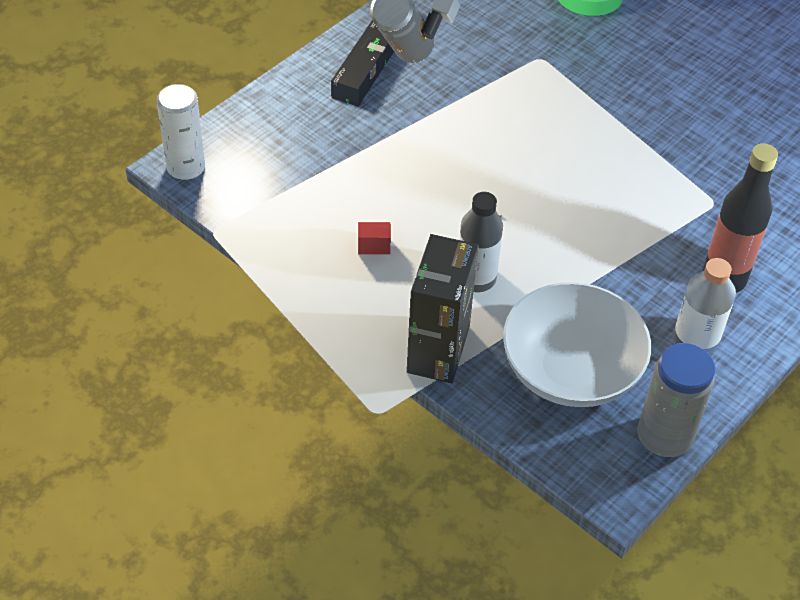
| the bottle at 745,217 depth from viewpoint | 1.7 m |
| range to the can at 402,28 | 1.7 m |
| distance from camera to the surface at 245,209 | 1.9 m |
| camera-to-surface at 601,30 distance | 2.1 m |
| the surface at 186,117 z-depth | 1.8 m |
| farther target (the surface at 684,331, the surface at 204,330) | The surface at 204,330 |
